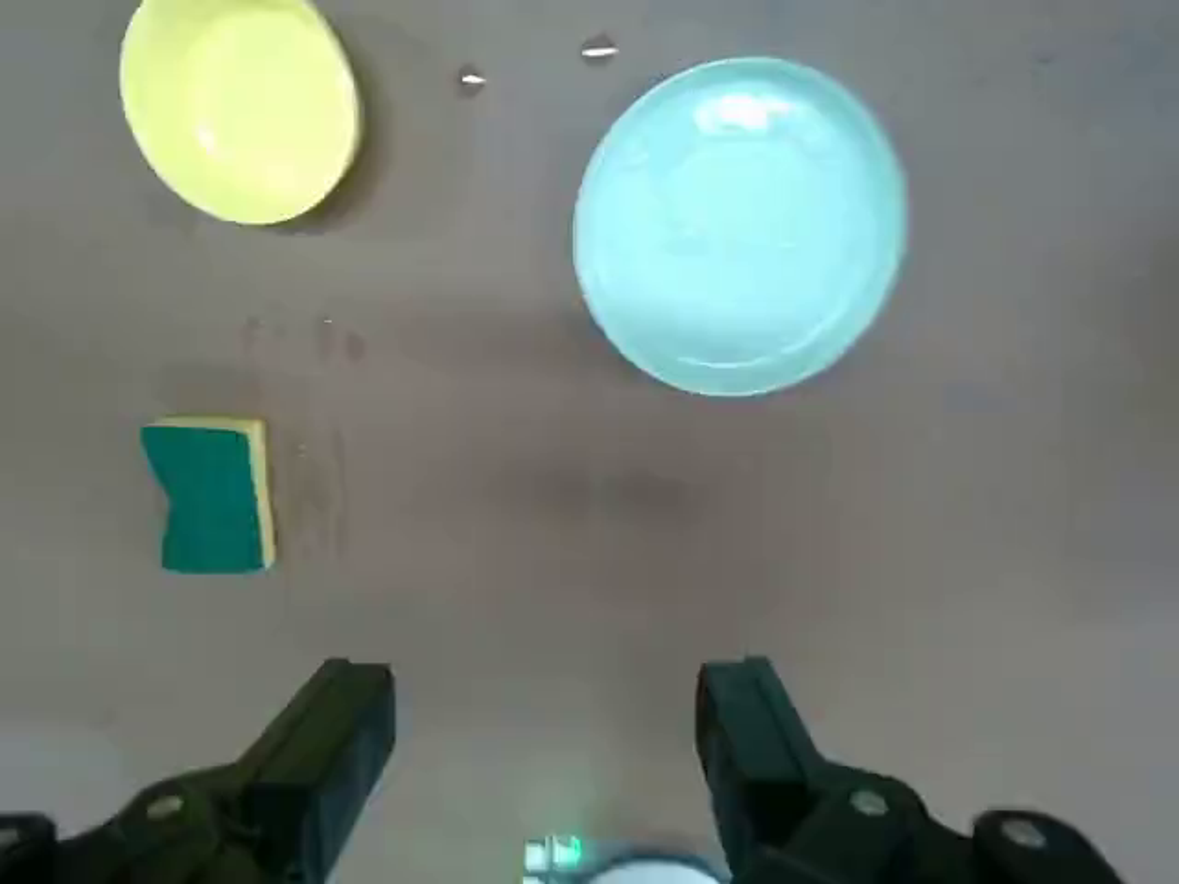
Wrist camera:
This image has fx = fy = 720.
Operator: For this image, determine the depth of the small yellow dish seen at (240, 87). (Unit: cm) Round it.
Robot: Roughly 39 cm.
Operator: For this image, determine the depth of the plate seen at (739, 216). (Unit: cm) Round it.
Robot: Roughly 41 cm.
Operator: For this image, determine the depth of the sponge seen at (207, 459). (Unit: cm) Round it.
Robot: Roughly 44 cm.
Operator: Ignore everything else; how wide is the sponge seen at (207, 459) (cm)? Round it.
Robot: Probably around 6 cm.
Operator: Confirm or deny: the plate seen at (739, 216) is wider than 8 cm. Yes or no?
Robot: Yes
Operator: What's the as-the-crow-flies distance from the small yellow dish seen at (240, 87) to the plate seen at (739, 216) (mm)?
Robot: That's roughly 288 mm.
